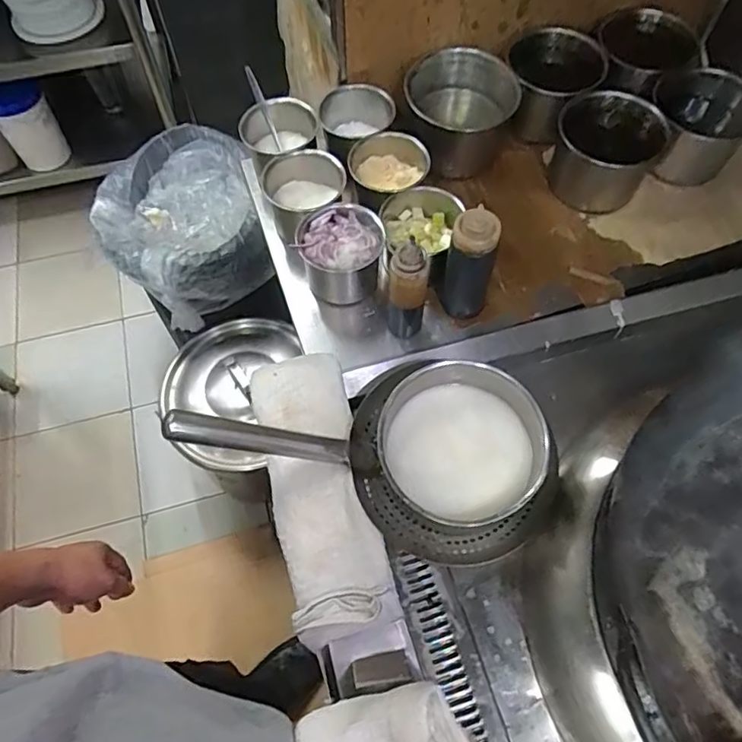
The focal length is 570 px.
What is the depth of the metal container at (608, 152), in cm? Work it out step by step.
Opposite edges: (607, 90), (607, 214)
Actual size ≈ 18.6 cm
Size in the image = 214 - 90 = 124 px
Depth = focal length · actual size / size in the image = 570 · 18.6 / 124 = 85.5 cm
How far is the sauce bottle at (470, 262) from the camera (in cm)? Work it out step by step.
Opposite edges: (481, 204), (456, 319)
Actual size ≈ 15.0 cm
Size in the image = √((481 - 456)² + (319 - 204)²) = 118 px
Depth = focal length · actual size / size in the image = 570 · 15.0 / 118 = 72.5 cm
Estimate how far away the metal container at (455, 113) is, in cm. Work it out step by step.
Opposite edges: (462, 46), (462, 179)
Actual size ≈ 20.9 cm
Size in the image = 179 - 46 = 133 px
Depth = focal length · actual size / size in the image = 570 · 20.9 / 133 = 89.6 cm
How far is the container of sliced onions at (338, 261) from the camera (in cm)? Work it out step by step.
Opposite edges: (338, 203), (338, 306)
Actual size ≈ 14.3 cm
Size in the image = 306 - 203 = 103 px
Depth = focal length · actual size / size in the image = 570 · 14.3 / 103 = 79.1 cm
